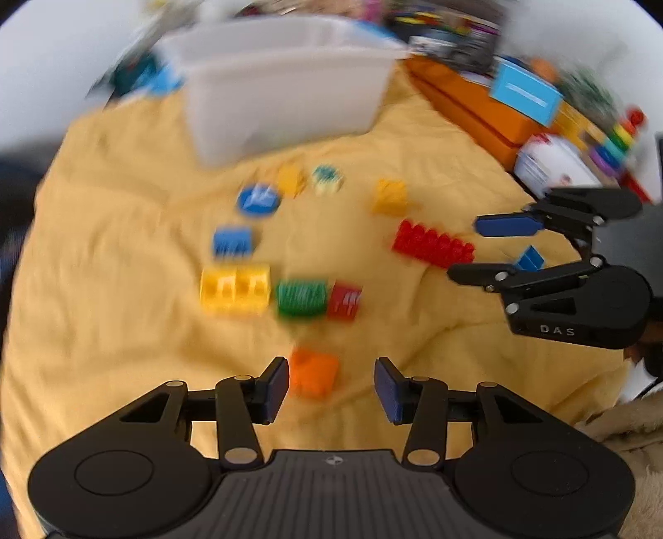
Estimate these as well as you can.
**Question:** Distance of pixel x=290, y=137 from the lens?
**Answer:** It's about 332mm away.

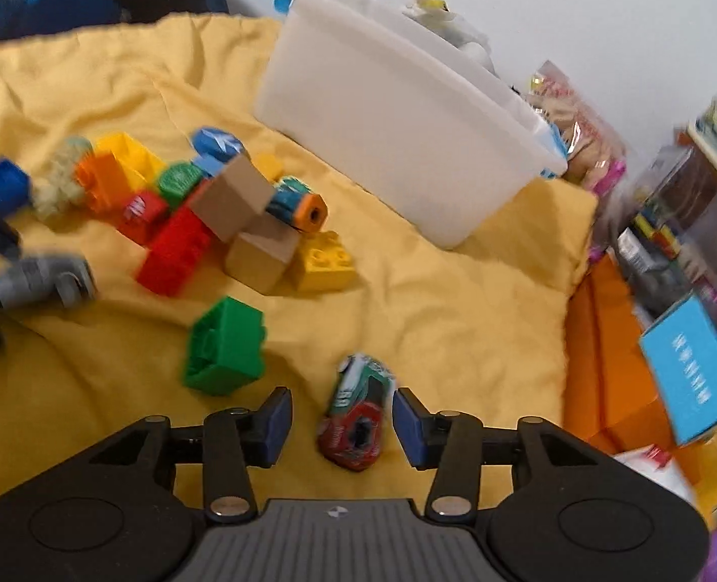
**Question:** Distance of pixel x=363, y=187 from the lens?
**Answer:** It's about 334mm away.

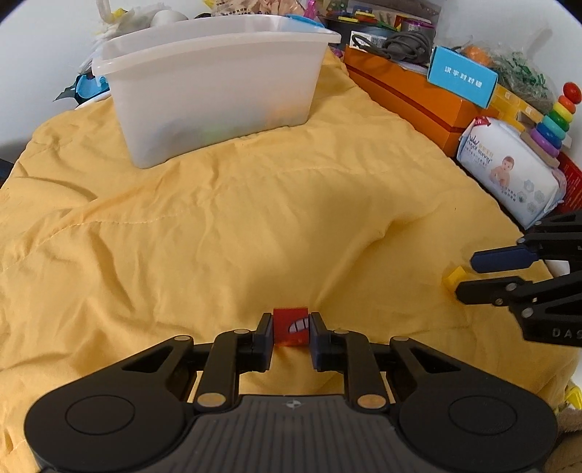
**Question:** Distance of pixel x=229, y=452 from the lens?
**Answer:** It's about 43mm away.

